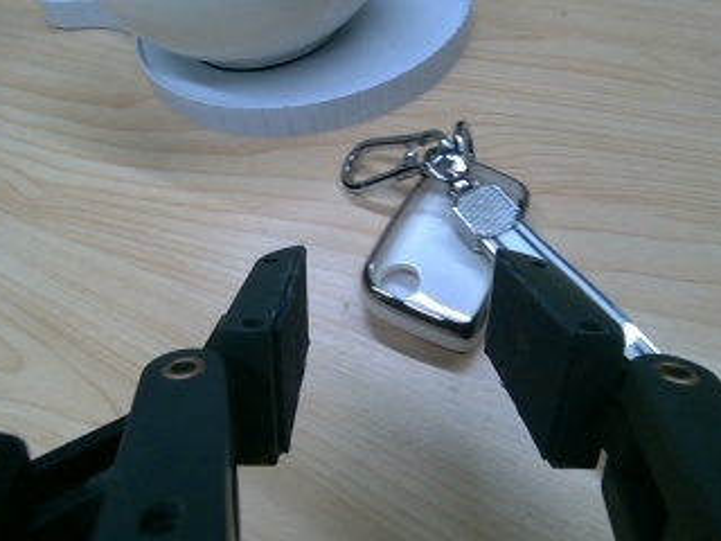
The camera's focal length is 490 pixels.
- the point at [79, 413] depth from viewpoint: 15.0 cm
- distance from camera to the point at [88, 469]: 6.6 cm
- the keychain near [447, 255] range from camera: 15.2 cm
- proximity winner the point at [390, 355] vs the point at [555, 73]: the point at [390, 355]
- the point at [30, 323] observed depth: 17.0 cm
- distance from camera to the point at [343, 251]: 17.3 cm
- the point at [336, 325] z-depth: 15.8 cm
